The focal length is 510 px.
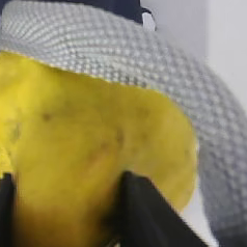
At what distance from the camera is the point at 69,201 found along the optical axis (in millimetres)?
105

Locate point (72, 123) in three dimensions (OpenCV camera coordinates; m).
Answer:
(-0.011, 0.000, 0.108)

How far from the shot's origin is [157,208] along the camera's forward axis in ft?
0.333

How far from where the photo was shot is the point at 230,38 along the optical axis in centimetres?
32.2

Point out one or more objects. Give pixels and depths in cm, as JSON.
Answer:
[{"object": "pear", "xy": [83, 169], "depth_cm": 10.6}]

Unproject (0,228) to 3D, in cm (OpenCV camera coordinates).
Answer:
(-2.3, 2.0, 9.5)

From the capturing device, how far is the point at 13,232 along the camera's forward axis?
0.106 m

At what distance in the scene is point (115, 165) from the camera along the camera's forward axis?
0.110 meters

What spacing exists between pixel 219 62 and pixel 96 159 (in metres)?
0.232

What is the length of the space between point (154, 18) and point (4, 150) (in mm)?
249

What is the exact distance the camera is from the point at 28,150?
0.347 ft

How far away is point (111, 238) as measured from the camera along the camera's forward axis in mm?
113

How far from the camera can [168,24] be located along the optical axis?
13.35 inches
